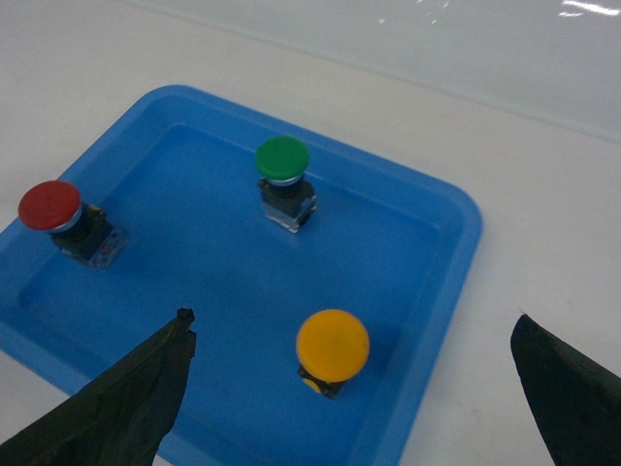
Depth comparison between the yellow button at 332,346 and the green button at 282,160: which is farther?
The green button is the more distant one.
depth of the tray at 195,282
About 32.0 centimeters from the camera.
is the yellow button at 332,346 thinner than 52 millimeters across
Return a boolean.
true
